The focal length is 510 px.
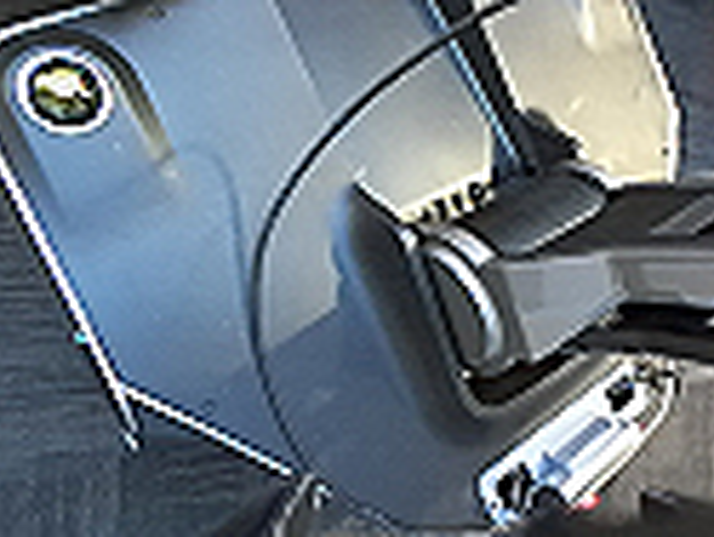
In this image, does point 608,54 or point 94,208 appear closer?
point 94,208

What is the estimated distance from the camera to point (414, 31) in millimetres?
504

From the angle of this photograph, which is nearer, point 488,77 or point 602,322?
point 602,322

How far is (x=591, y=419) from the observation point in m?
0.49

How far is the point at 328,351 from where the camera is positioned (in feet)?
1.30

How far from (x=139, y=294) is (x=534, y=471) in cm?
37.2

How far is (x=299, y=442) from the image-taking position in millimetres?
383

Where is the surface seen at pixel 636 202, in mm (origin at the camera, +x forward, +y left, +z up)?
(364, -203, 48)

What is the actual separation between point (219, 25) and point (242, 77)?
1.60 inches

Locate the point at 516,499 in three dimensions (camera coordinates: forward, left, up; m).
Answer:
(0.454, -0.146, -0.211)

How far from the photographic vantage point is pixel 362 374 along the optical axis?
40.6 centimetres

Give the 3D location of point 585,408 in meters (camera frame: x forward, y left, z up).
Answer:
(0.495, -0.227, -0.139)

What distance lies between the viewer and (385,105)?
473 mm

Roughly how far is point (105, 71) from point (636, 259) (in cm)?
35.3

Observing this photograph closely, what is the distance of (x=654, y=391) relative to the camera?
53.7cm

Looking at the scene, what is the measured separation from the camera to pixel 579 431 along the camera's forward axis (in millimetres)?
487

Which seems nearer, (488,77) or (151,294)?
(151,294)

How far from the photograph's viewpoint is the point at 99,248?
343 millimetres

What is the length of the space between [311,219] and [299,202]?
16 mm

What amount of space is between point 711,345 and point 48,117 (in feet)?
1.41

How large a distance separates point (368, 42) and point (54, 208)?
305 millimetres
